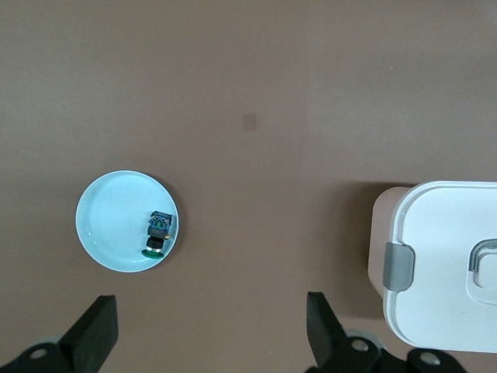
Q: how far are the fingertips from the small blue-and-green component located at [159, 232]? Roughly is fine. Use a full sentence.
From the fingertips, the distance to the small blue-and-green component located at [159, 232] comes to 16 in.
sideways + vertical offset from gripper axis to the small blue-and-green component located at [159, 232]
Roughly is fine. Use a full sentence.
The in-plane displacement from the gripper axis to the small blue-and-green component located at [159, 232] amounts to 5 in to the left and 3 in down.
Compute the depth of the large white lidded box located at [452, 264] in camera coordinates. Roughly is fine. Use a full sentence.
The large white lidded box located at [452, 264] appears at a camera distance of 17 in.
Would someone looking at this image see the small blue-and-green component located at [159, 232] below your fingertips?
No.
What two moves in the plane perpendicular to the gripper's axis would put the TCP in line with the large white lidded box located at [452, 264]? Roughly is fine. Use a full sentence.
In the gripper's frame, pointing the fingers straight at the large white lidded box located at [452, 264] calls for a shift of 12 in to the right and 3 in down.
